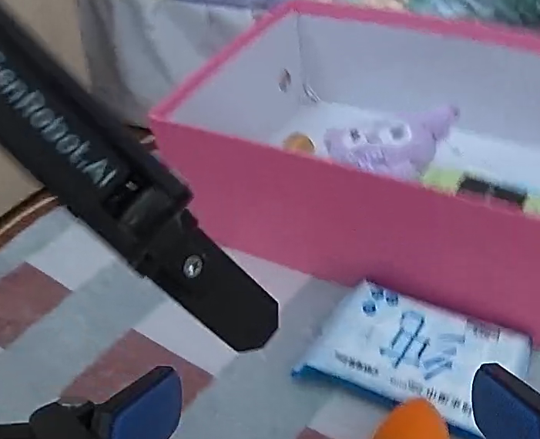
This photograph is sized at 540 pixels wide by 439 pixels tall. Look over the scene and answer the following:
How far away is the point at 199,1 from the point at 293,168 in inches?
10.83

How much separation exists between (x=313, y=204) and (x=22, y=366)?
0.746 feet

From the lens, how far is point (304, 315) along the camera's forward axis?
38.3 centimetres

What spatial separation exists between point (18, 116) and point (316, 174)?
248 millimetres

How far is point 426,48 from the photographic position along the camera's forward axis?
46.6 centimetres

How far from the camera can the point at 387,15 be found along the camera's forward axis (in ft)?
1.515

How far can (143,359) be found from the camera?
363mm

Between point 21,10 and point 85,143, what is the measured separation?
41.5cm

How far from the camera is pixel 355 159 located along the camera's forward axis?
0.390 metres

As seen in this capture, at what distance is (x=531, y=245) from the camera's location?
28.7 centimetres

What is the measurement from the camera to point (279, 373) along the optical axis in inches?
13.63

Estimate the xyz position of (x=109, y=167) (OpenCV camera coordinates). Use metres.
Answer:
(-0.031, -0.010, 0.110)

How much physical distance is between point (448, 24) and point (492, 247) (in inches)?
8.77

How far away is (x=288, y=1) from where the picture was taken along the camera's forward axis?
0.491 meters

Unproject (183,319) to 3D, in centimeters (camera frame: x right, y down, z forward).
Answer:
(-6.0, 6.8, 39.0)

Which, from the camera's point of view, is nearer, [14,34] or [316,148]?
[14,34]

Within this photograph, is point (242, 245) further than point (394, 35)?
No

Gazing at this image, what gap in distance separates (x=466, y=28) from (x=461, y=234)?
0.211 metres

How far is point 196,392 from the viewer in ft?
1.114

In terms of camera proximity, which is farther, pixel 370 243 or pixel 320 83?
pixel 320 83

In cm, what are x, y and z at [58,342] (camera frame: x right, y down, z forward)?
(-15.0, 8.4, 38.0)

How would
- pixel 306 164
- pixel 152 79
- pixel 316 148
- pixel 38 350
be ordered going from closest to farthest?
1. pixel 306 164
2. pixel 38 350
3. pixel 316 148
4. pixel 152 79

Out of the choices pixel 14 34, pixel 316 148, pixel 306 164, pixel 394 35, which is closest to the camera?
pixel 14 34
